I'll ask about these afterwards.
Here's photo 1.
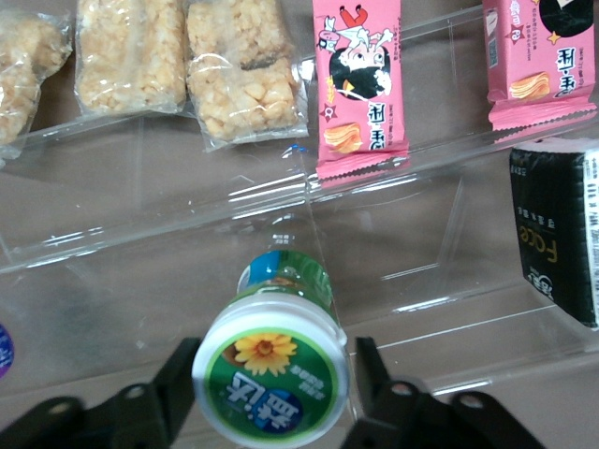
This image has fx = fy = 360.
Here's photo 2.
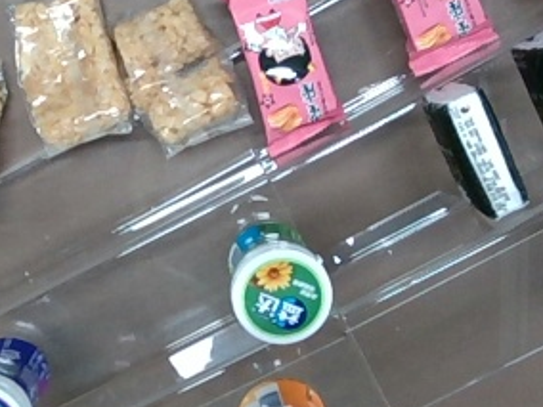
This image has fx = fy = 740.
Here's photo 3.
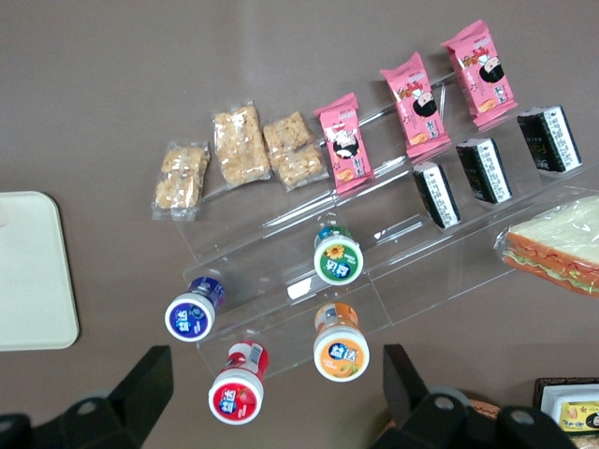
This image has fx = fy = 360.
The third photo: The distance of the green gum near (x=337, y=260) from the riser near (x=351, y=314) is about 69 mm.
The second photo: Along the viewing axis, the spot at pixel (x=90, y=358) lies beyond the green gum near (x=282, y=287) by 166 mm.
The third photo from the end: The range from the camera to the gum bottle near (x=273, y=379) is 122 mm.
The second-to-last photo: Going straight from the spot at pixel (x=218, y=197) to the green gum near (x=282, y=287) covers 170 mm.
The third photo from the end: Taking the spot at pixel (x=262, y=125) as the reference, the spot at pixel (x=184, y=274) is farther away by 70 mm.
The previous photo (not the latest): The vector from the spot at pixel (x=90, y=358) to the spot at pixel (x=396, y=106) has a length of 305 mm.
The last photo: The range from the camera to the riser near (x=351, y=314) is 416 mm.
